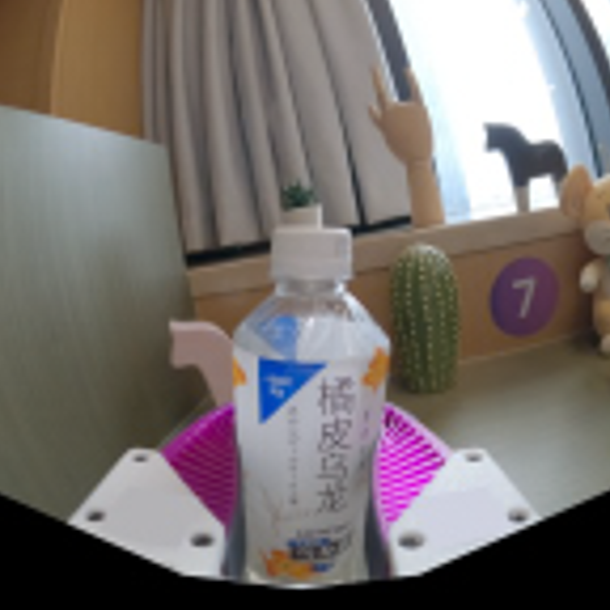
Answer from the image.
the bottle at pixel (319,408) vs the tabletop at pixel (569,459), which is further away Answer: tabletop
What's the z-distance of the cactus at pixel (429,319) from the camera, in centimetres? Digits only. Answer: 41.9
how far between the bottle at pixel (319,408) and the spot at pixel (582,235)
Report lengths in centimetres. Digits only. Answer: 53.7
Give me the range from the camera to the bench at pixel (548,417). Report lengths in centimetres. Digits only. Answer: 31.6
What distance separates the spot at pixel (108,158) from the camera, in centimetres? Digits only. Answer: 37.7
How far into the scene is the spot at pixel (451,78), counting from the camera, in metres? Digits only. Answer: 0.947
